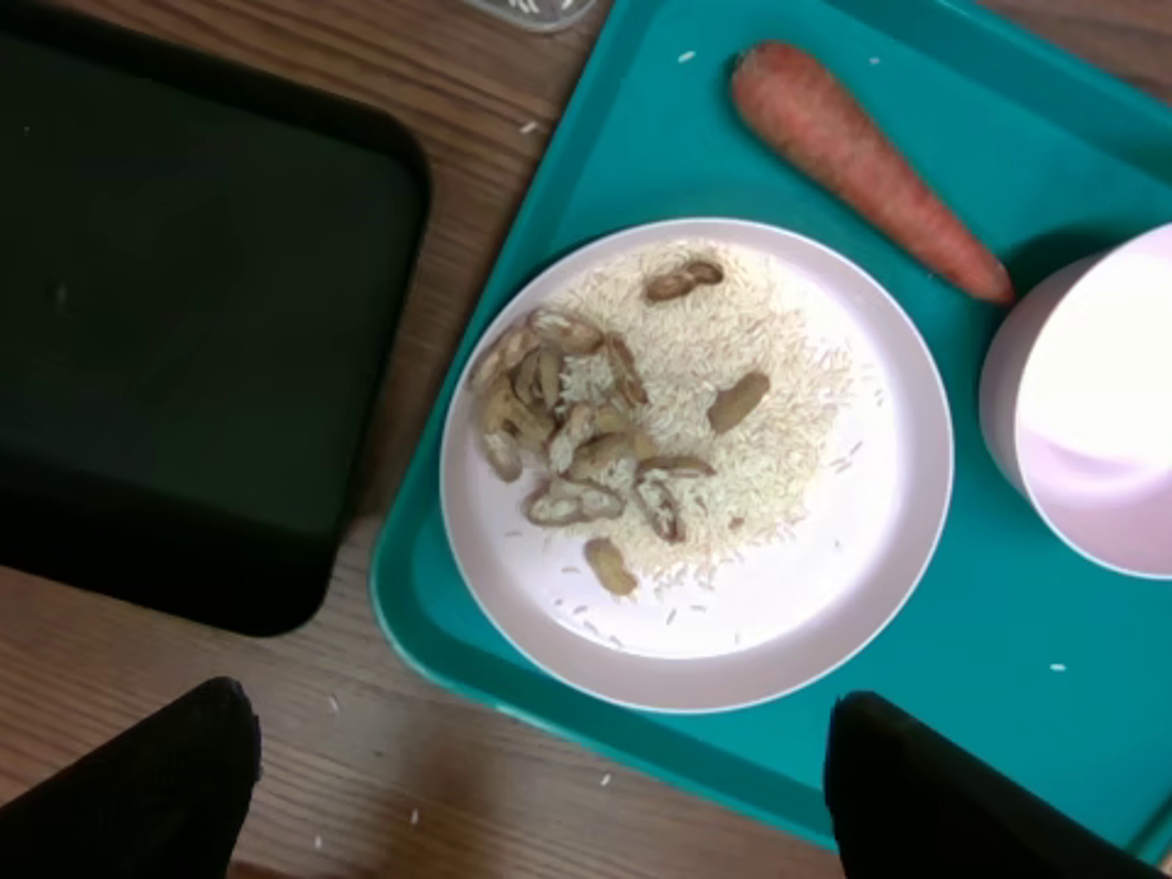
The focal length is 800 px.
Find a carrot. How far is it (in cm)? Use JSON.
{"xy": [799, 108], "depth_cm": 25.5}
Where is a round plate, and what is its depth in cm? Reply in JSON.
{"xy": [719, 645], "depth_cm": 32.0}
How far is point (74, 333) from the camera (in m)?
0.298
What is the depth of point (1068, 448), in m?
0.301
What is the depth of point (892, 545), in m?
0.303
